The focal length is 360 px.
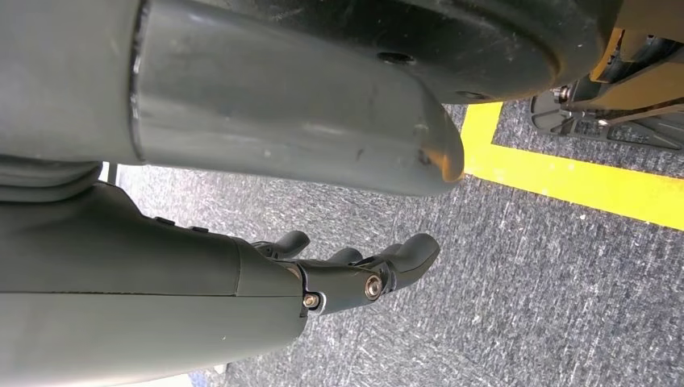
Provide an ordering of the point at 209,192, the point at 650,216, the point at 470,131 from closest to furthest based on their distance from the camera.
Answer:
the point at 650,216 → the point at 470,131 → the point at 209,192

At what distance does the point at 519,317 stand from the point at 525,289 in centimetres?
4.6

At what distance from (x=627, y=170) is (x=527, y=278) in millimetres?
208

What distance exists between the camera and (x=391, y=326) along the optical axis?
2.345 feet

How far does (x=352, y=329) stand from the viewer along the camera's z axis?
0.774m

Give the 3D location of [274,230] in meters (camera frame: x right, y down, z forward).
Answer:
(-0.182, 0.105, 0.966)

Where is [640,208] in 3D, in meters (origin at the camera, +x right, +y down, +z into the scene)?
(0.402, 0.024, 0.483)

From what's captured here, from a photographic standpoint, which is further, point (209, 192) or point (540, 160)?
point (209, 192)

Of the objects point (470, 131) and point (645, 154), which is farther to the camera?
point (470, 131)

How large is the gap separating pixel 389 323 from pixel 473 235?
246mm

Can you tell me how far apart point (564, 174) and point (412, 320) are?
36.8 cm

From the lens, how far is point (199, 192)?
124.4 cm

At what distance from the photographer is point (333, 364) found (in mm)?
796

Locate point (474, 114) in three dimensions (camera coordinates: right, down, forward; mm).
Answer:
(235, -136, 643)

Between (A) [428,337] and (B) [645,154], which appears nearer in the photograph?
(B) [645,154]

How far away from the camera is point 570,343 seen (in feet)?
1.719

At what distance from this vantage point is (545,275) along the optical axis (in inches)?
21.70

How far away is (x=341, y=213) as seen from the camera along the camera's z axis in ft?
2.691

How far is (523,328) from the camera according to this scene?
565mm

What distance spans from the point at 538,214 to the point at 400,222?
9.82 inches

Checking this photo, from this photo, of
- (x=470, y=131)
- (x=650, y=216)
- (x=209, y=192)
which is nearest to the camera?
(x=650, y=216)

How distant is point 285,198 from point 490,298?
550mm

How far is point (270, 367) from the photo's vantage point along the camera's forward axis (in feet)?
3.040
